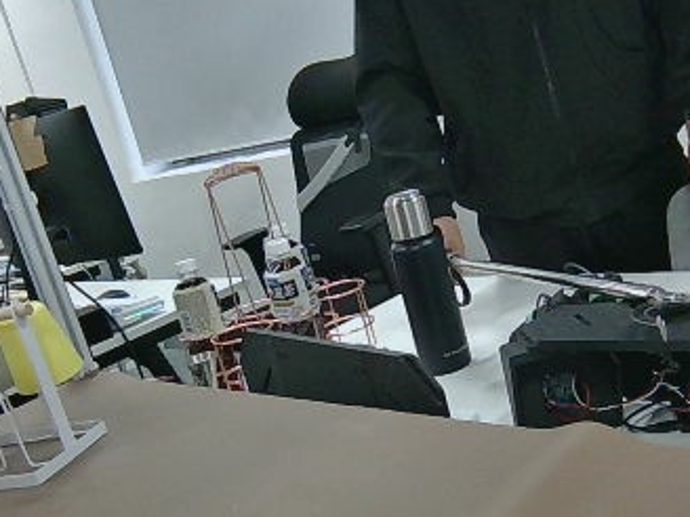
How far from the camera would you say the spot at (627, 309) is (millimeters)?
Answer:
946 millimetres
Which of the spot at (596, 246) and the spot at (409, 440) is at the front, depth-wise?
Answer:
the spot at (409, 440)
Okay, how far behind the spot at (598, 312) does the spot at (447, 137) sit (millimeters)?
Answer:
725 millimetres
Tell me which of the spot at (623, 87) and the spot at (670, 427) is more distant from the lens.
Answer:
the spot at (623, 87)
